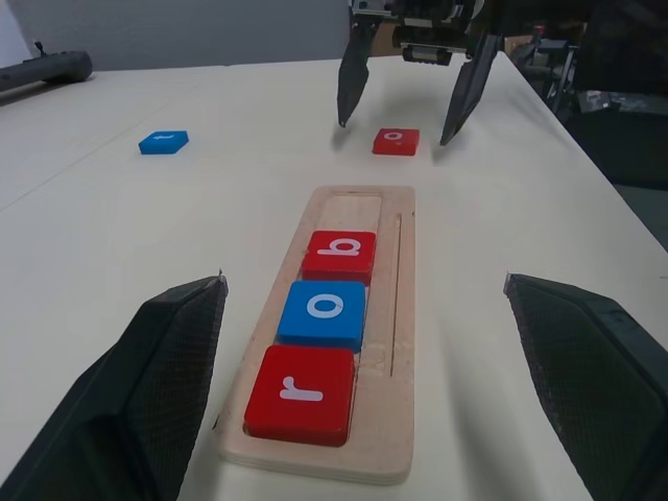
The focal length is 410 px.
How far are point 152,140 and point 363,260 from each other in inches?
9.47

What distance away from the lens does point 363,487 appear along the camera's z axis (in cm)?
11.3

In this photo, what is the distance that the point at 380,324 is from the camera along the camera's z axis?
15.4 cm

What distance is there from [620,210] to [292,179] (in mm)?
193

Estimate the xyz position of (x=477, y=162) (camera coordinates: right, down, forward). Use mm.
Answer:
(98, -59, 277)

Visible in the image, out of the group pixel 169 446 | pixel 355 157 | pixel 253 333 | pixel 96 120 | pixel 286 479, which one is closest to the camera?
pixel 169 446

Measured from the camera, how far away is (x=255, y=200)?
0.839 ft

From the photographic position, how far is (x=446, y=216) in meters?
0.226

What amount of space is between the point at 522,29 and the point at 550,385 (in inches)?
11.09

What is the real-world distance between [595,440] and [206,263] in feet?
0.578

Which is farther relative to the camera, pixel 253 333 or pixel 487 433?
pixel 253 333

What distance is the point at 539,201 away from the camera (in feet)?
0.760

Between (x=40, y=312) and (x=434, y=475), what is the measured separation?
0.587ft

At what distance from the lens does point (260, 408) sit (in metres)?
0.124

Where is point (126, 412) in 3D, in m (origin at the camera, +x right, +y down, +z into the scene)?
(-0.030, 0.024, 0.059)

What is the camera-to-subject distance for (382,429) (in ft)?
0.397

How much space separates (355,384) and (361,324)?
0.91 inches

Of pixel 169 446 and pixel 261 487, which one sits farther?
pixel 261 487

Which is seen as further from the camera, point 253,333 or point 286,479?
point 253,333

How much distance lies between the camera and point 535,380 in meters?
0.092

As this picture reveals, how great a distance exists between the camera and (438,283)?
182 mm

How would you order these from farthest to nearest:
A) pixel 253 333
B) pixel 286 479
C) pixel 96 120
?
1. pixel 96 120
2. pixel 253 333
3. pixel 286 479

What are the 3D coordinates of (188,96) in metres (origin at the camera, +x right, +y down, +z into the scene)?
(-0.169, -0.179, 0.479)
